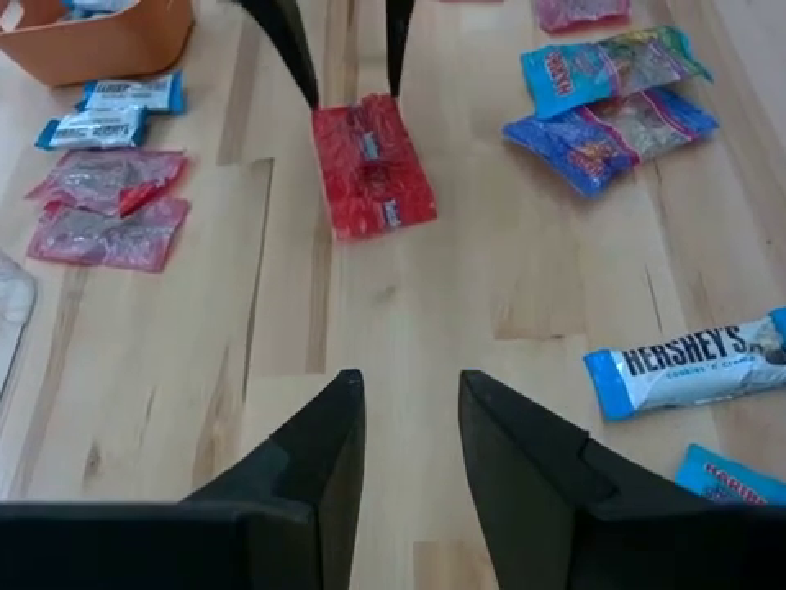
[request] Which direction, left or right, is a sideways-moving arm going if it passes over the blue packet at pixel (x=580, y=74) before the red candy packet at pixel (x=377, y=186)?
[reply] Left
[request] If you convert top-origin pixel y to y-up coordinates using y' = height - y, which has the smaller y', the red candy packet at pixel (x=377, y=186) or the blue packet at pixel (x=580, y=74)?
[reply] The red candy packet
[request] Scanning this image left to right, as in English, would you reach the blue packet at pixel (x=580, y=74) before or after the centre?
[reply] After
[request] Suppose the picture is drawn on a screen starting at its top row. Which shows up first, the blue packet at pixel (x=580, y=74) or the red candy packet at pixel (x=377, y=186)?
[reply] The blue packet
